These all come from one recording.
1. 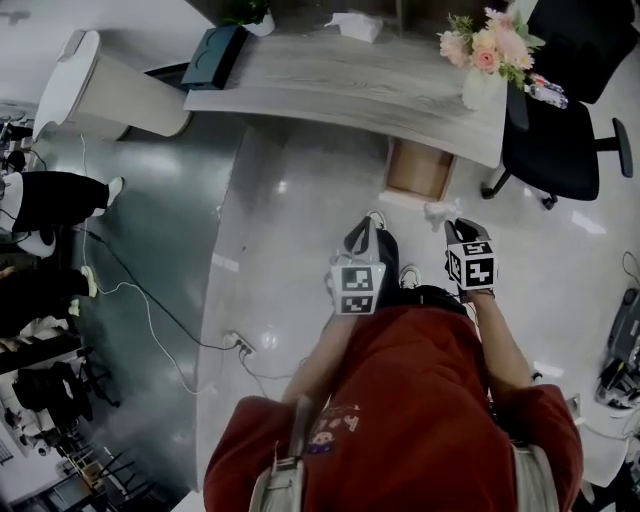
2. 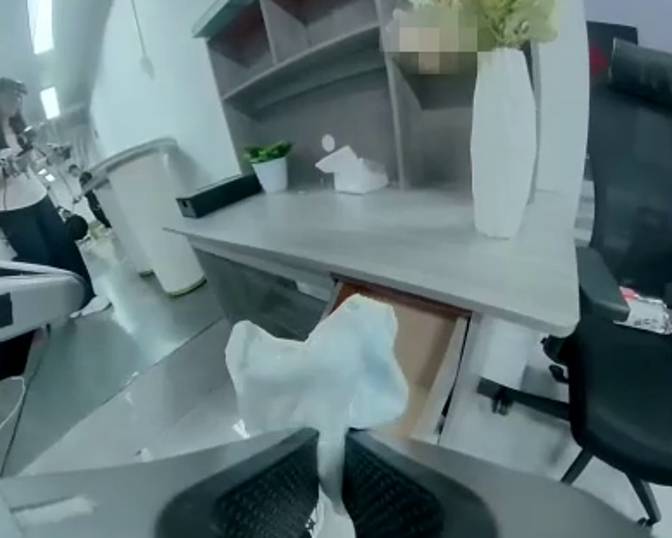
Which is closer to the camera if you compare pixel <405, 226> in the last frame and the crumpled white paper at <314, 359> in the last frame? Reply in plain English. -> the crumpled white paper at <314, 359> in the last frame
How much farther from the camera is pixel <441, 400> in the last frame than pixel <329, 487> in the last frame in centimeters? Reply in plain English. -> It's 16.5 cm deeper.
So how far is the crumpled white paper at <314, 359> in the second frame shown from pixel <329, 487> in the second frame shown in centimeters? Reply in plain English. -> Around 5.8 cm, point to point.
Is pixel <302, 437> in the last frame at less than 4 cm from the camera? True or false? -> false
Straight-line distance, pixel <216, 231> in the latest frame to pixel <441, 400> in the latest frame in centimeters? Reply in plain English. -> roughly 53.3 cm
